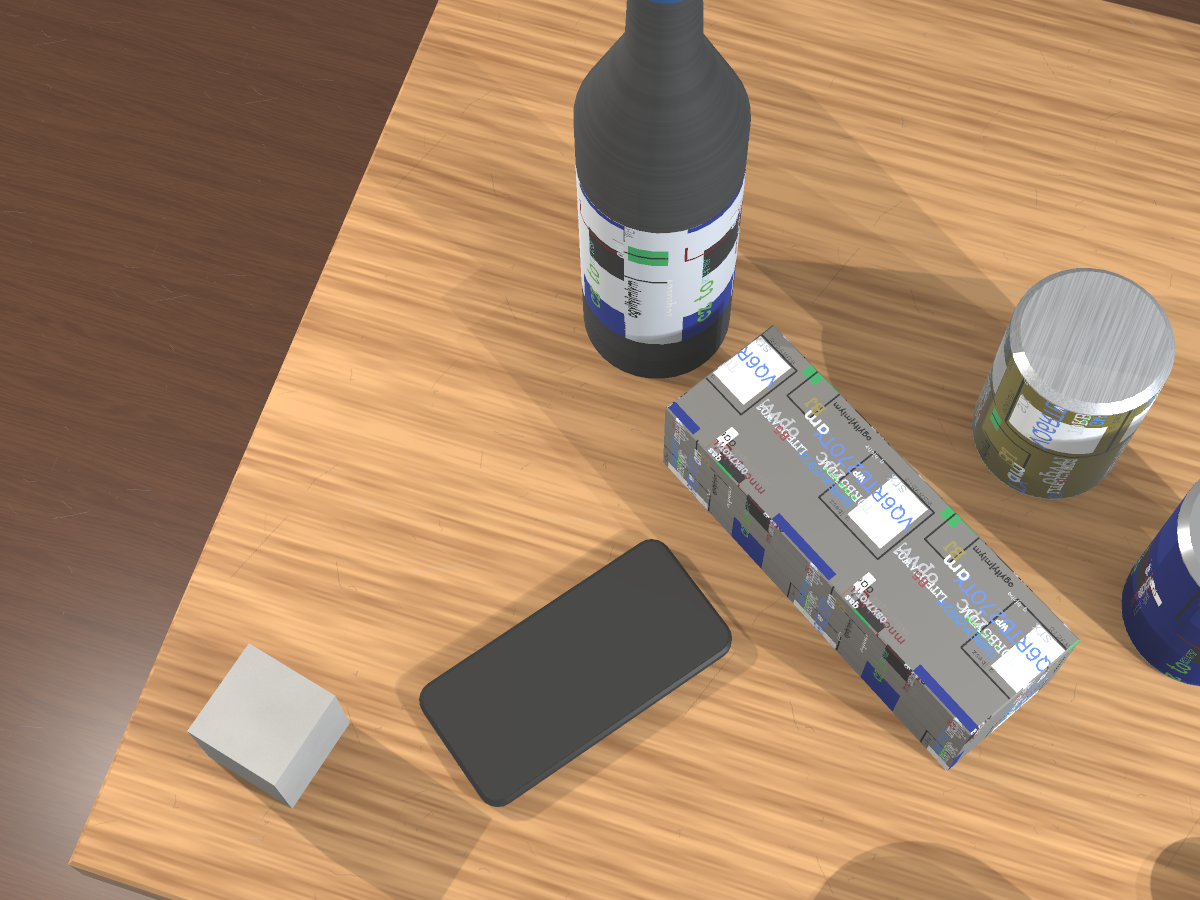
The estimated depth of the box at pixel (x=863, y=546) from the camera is 0.855 m.
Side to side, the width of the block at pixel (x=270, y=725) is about 0.062 m.
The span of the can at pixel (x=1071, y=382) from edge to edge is 0.071 m.
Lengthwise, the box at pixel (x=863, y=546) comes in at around 0.208 m.
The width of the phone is 0.069 m.
